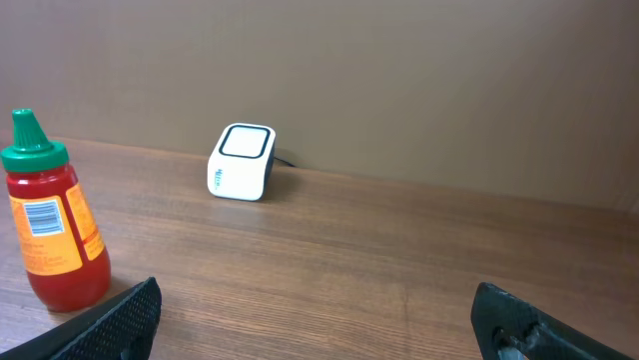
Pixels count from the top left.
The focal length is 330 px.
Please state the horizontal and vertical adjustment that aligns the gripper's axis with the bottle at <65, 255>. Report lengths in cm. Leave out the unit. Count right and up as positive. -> (-21.2, -9.9)
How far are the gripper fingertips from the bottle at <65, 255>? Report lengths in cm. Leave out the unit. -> 27.6
